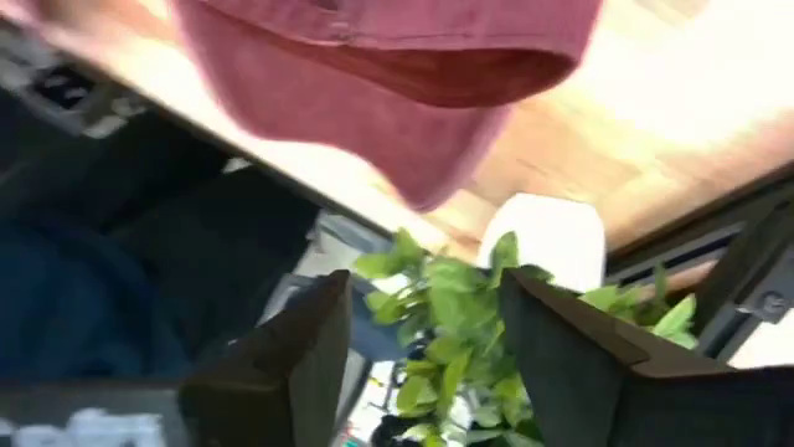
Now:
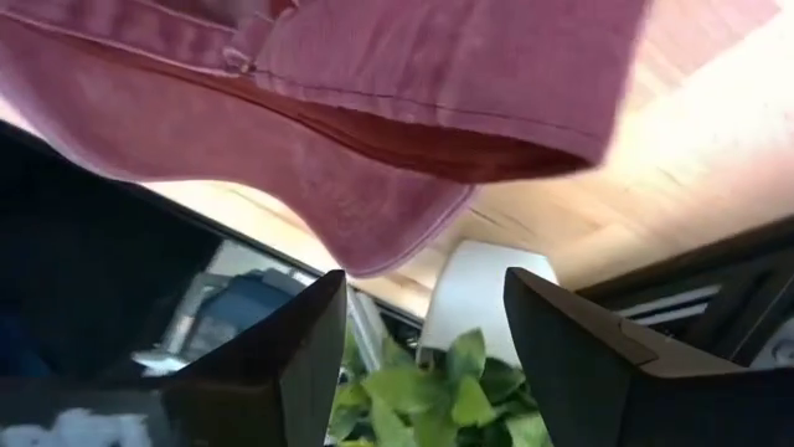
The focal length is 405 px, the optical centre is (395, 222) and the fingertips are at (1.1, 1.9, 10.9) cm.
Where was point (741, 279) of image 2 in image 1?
[768, 214]
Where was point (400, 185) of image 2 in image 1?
[455, 125]
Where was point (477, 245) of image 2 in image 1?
[529, 197]
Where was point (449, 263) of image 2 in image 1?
[500, 214]
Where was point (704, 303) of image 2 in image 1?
[735, 240]
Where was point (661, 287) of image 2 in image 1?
[696, 229]
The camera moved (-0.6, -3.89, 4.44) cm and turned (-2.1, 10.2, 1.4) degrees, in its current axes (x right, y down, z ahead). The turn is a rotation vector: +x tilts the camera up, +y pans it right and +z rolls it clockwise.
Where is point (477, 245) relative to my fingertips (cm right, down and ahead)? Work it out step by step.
Same point in image 1: (529, 197)
Lens distortion: small
Corrected for the turn = (529, 197) rotated by (2.1, -10.2, -1.4) degrees = (452, 181)
Parallax in y = 181 − 245 = -64 px
Pixels from centre = 181 − 222 = -41 px
Depth = (focal length × move down − pixels from centre × move ahead) / parallax = (405 × (-3.89) − (-41) × 4.44) / (-64) = (-1575.45 − (-182.04)) / (-64) = -1393.41 / (-64) = 21.8 cm
Right of the camera = (x − centre x) × depth / focal length = (477 − 395) × 21.8 / 405 = 4.4 cm
Down from the camera = (y − centre y) × depth / focal length = (245 − 222) × 21.8 / 405 = 1.2 cm
Offset = (right, down, depth) − fingertips = (4.4, 1.2, 21.8) − (1.1, 1.9, 10.9) = (3.3, -0.7, 10.9) cm
Would closing now pinch that exact spot? no
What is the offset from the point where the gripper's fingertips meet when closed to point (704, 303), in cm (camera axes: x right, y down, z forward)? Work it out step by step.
Same point in image 1: (735, 240)
Lens distortion: small
Corrected for the turn = (735, 240) rotated by (2.1, -10.2, -1.4) degrees = (627, 217)
Parallax in y = 217 − 303 = -86 px
Pixels from centre = 217 − 222 = -5 px
Depth = (focal length × move down − pixels from centre × move ahead) / parallax = (405 × (-3.89) − (-5) × 4.44) / (-86) = (-1575.45 − (-22.2)) / (-86) = -1553.25 / (-86) = 18.1 cm
Right of the camera ≈ 14.0 cm
Down from the camera ≈ 3.7 cm
Offset = (right, down, depth) − fingertips = (14.0, 3.7, 18.1) − (1.1, 1.9, 10.9) = (12.9, 1.8, 7.2) cm
Would closing now pinch that exact spot? no
